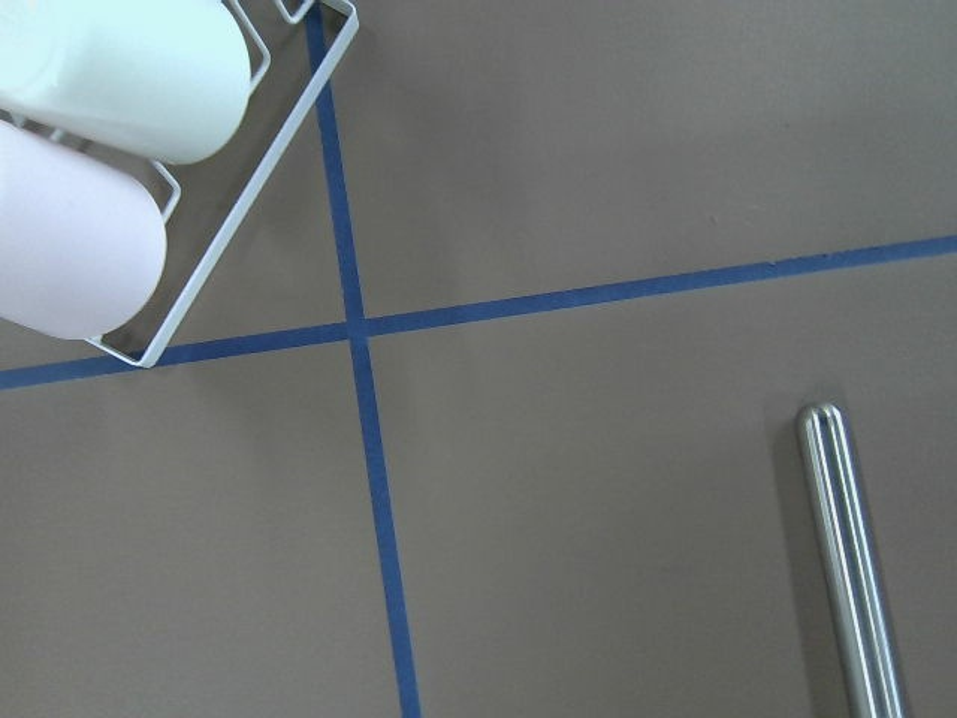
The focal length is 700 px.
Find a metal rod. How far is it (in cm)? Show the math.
Pixel: (875, 694)
Endpoints: (826, 567), (871, 558)
Size in the image = √((871 - 826)² + (567 - 558)²) = 46 px
Real size ≈ 2.3 cm
Depth = focal length × real size / size in the image = 700 × 2.3 / 46 = 35.0 cm
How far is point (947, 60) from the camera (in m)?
0.405
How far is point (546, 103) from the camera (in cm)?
39.3
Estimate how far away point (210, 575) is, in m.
0.361
